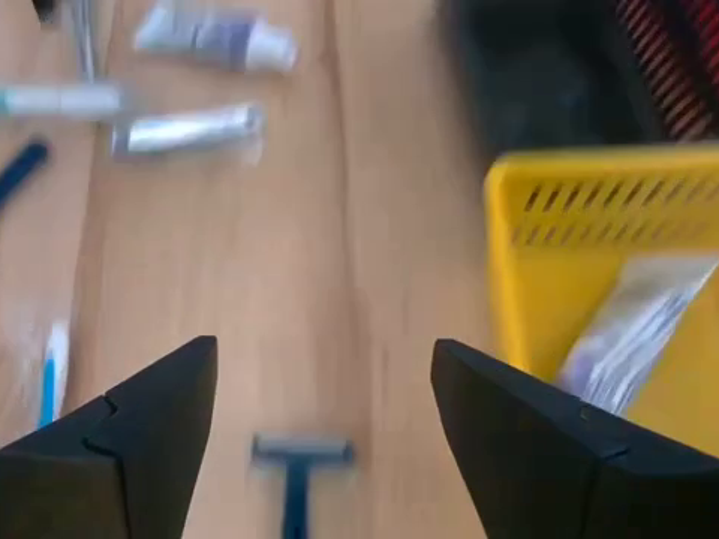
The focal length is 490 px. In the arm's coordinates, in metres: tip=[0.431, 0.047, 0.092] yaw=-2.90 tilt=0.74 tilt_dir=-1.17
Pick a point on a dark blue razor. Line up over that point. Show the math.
Dark blue razor: at (300, 464)
Where the gripper would land: (349, 403)
Gap right in the picture ≈ -0.020 m
Gap up in the picture ≈ -0.024 m
Picture right, in the arm's axes = (cos(yaw), sin(yaw)) = (cos(-2.90), sin(-2.90)) = (-0.971, -0.239)
Picture up, in the arm's axes = (-sin(yaw), cos(yaw)) = (0.239, -0.971)
Move = gap right × picture right + gap up × picture up = -0.020 × (-0.971, -0.239) + (-0.024) × (0.239, -0.971) = (0.014, 0.028) m
Target = tip + move = (0.431, 0.047) + (0.014, 0.028) = (0.445, 0.075) m
Distance to move = √(0.014² + 0.028²) = 0.031 m
Lined up before moving (within 0.02 m)? 0.031 ≥ 0.02, so no
